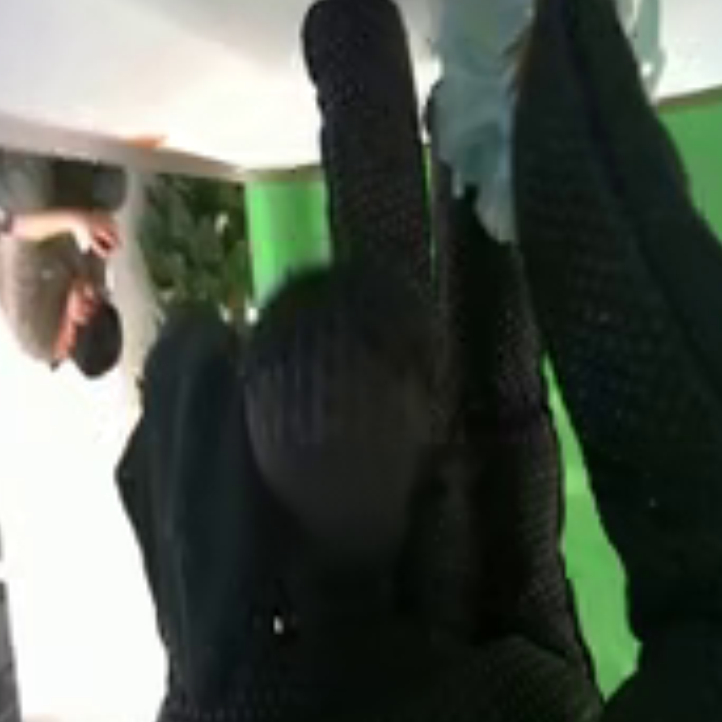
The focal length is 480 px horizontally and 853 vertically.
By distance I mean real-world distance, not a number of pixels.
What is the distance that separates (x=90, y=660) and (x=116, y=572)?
381 mm

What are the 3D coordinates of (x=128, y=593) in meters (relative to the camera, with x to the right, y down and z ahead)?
(-1.356, 0.764, 2.779)

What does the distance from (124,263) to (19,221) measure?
3.077 ft

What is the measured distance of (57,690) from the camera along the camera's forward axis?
9.657 ft

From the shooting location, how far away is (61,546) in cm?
283.3

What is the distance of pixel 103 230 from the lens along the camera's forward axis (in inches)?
76.29

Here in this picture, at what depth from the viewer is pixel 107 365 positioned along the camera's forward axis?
1.932 metres

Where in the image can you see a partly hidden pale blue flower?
[479,90]

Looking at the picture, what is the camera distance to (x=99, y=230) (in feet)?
6.311

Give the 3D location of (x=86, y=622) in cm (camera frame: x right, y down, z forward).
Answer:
(-163.9, 88.1, 284.0)

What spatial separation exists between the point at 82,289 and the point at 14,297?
22.7 centimetres

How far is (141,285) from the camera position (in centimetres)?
271.4

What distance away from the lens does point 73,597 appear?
284.6cm

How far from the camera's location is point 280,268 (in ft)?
4.238

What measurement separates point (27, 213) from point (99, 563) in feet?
4.732
